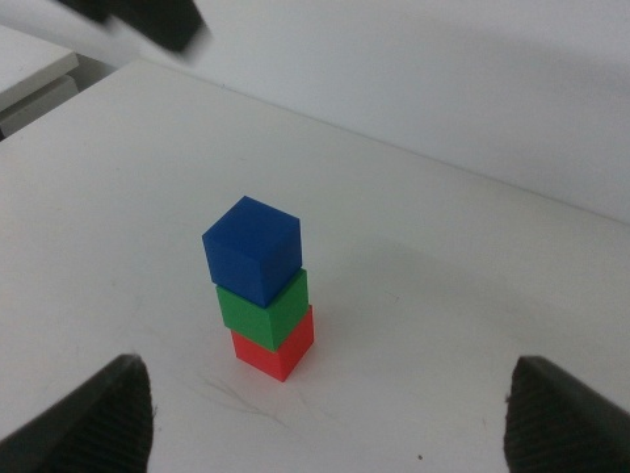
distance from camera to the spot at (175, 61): 85.0 centimeters
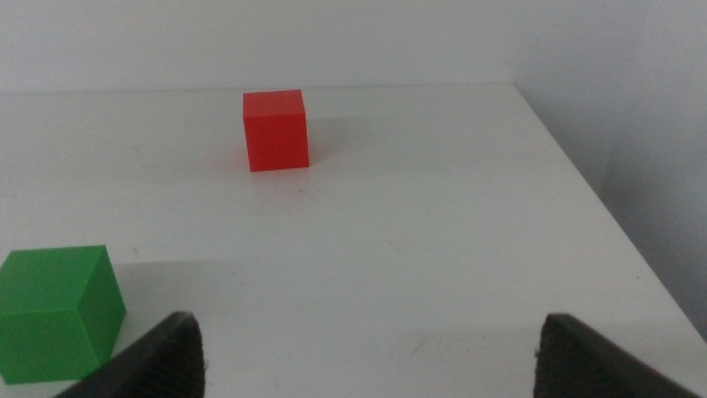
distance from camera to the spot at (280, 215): 42.6 centimeters
